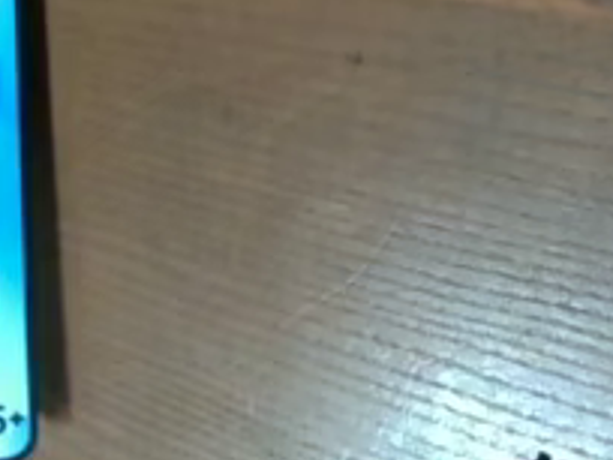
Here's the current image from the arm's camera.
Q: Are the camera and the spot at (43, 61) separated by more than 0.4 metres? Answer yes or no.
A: No.
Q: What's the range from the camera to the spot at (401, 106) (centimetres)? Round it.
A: 23 centimetres.
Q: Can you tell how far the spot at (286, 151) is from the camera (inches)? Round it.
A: 10 inches.
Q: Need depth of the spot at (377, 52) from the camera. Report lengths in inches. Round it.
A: 9 inches.
